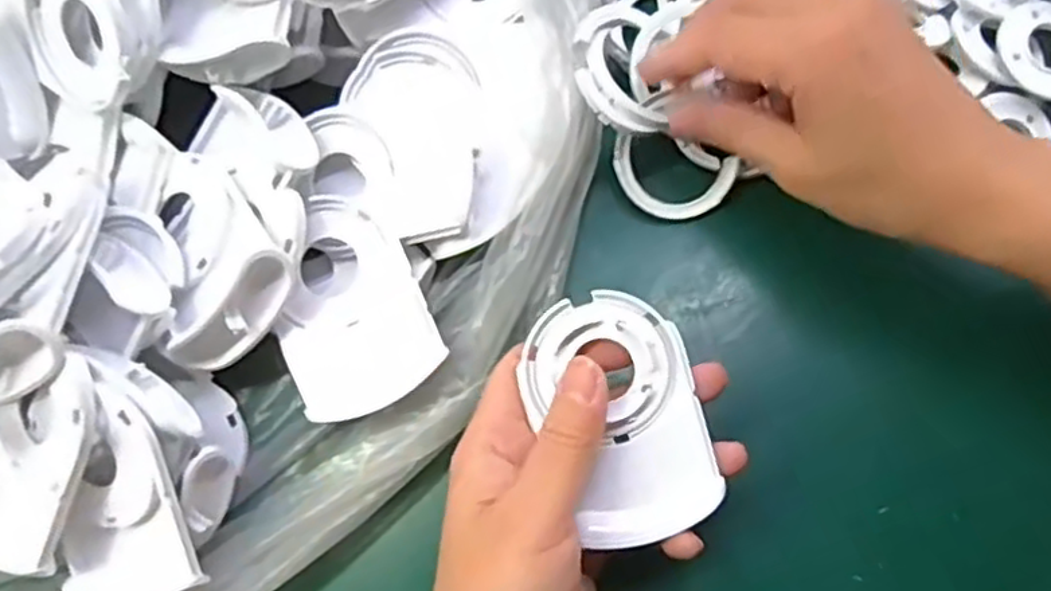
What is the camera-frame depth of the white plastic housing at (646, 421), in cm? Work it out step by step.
Edge pixels: (592, 292), (664, 541)
True size across the view ~ 8.8 cm
Size in the image = sqrt((664 - 592)**2 + (541 - 292)**2) = 259 px
Focal length ~ 820 px
Depth = focal length * true size / size in the image = 820 * 8.8 / 259 = 27.9 cm
